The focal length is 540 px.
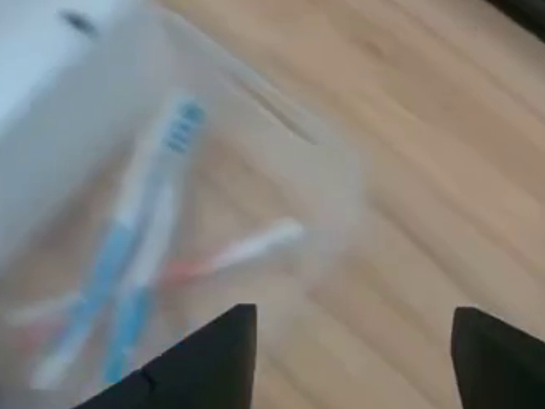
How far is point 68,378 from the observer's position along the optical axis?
0.296 metres

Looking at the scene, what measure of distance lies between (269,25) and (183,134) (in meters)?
0.084

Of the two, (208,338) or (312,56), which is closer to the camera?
(208,338)

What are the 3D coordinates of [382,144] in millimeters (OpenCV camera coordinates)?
(64, -35, 308)

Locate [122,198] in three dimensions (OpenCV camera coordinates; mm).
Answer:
(-86, -3, 316)

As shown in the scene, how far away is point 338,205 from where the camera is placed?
303mm

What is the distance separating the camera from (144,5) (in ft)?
0.841

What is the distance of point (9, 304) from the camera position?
309 millimetres

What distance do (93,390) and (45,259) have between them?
7.8cm

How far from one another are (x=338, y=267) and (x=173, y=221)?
99mm

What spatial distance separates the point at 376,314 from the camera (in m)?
0.280

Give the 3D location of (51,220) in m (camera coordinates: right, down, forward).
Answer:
(-0.123, 0.009, 0.309)

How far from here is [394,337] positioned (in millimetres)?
274

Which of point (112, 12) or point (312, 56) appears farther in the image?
point (312, 56)

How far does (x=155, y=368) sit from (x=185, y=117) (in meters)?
0.261

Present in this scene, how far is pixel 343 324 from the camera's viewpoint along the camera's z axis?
0.923 feet

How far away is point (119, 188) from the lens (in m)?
0.318

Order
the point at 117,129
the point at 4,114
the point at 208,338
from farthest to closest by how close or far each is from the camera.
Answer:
the point at 117,129 → the point at 4,114 → the point at 208,338

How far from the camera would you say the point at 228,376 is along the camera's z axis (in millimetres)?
80

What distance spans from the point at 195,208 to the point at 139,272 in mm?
48

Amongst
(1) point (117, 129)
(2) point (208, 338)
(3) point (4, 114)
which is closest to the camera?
(2) point (208, 338)

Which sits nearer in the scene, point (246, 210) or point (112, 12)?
point (112, 12)
